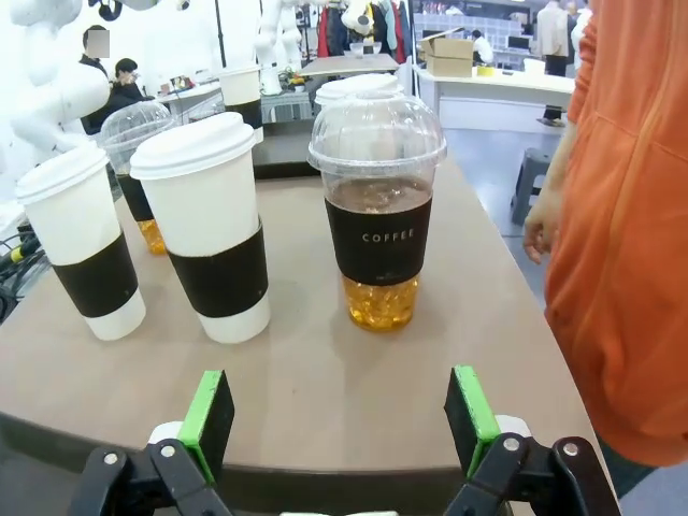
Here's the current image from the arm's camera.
**Question:** Estimate the camera's range to the dome cup located at 376,226. Answer in millimetres.
**Answer:** Roughly 246 millimeters

**Question:** Tell me how far into the scene point 438,54 sits, measured from the camera. Answer in millimetres.
**Answer:** Roughly 1518 millimeters

**Question:** Of point 516,232 and point 128,142, which one is farther from the camera?
**Answer:** Point 516,232

**Question:** Compare the depth of point 231,65 and point 395,415; which is closer to the camera?
**Answer:** Point 395,415

**Question:** What's the depth to point 214,203? Answer in millimetres.
**Answer:** Roughly 236 millimeters

**Question:** camera to point 188,404 distance pls
Answer in millimetres.
**Answer:** Roughly 259 millimeters

